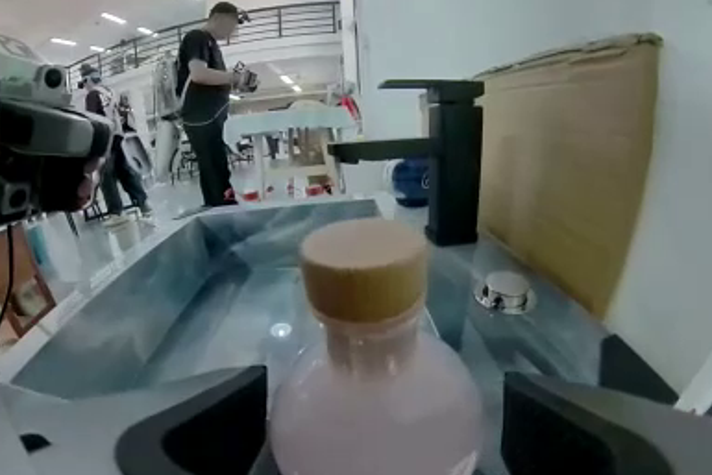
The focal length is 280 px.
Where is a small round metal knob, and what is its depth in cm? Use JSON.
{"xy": [502, 300], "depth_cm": 19.8}
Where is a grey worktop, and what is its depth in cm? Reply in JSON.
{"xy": [537, 331], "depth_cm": 17.0}
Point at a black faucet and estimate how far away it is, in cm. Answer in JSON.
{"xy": [433, 172], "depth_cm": 28.4}
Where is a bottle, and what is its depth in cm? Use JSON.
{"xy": [374, 396], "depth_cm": 5.7}
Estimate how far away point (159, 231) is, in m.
0.387
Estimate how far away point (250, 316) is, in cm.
39.1
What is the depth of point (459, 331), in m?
0.178
